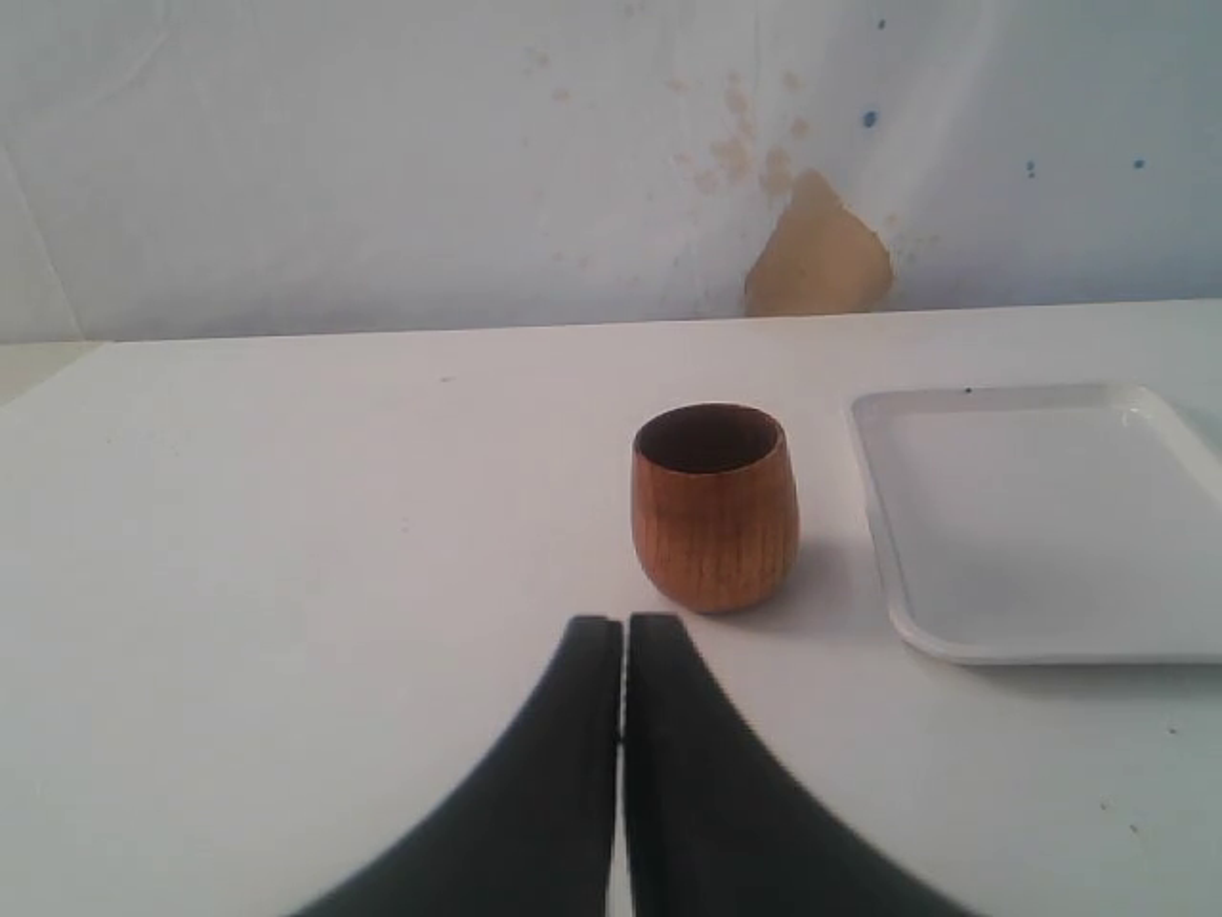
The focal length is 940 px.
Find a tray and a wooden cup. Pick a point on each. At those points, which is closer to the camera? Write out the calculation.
Tray: at (1041, 518), depth ~ 45.6 cm
Wooden cup: at (715, 507), depth ~ 39.0 cm
Depths: 39.0 < 45.6
Closer: wooden cup
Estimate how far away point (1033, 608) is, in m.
0.399
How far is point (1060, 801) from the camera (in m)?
0.318
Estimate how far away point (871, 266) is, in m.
0.749
